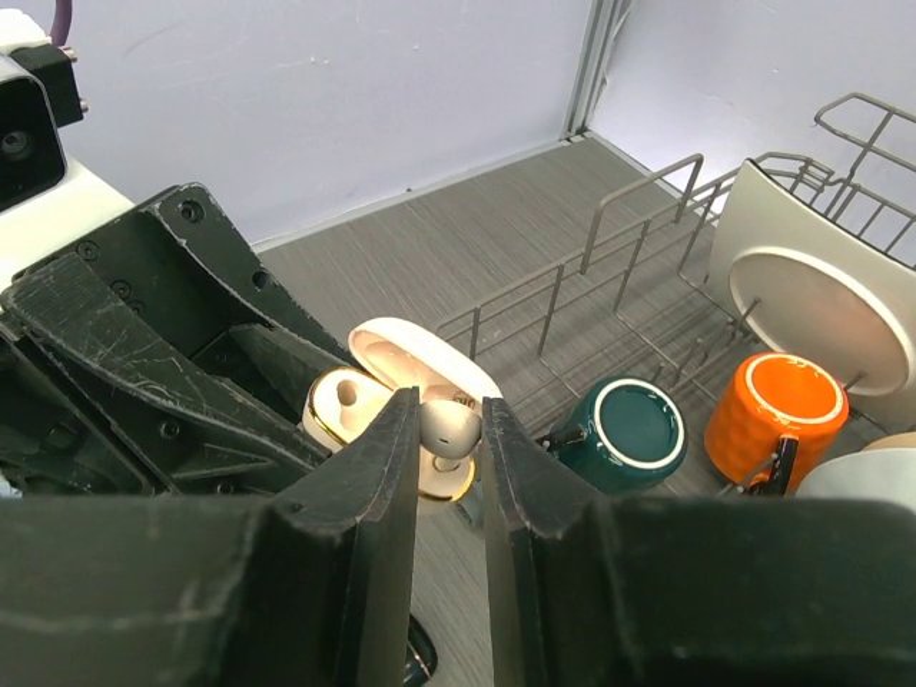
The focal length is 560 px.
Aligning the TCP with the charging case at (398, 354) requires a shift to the left.
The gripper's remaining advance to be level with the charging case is 1.9 centimetres.
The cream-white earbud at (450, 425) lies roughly 1.2 centimetres from the fingertips.
